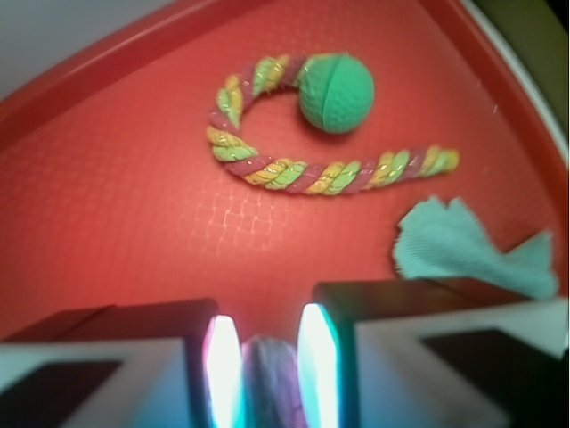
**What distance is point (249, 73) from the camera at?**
The camera sees point (249, 73) at a depth of 170 millimetres.

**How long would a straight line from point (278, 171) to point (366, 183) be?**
Straight-line distance, point (278, 171) to point (366, 183): 52 millimetres.

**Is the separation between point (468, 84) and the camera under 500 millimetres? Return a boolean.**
true

